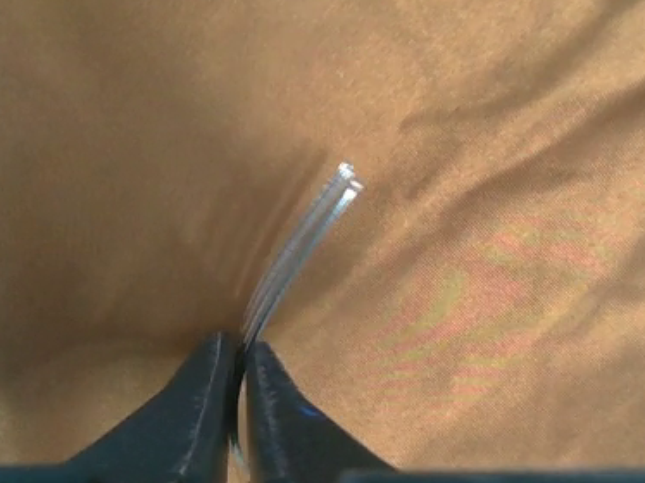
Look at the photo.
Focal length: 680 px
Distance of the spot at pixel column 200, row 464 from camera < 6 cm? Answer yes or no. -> No.
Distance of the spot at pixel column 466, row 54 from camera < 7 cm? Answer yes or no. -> No.
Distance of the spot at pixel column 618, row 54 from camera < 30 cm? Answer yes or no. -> Yes.
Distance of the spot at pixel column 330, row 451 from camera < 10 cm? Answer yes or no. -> Yes.
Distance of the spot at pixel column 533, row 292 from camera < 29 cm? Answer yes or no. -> Yes.
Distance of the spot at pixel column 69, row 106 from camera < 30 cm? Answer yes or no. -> Yes.
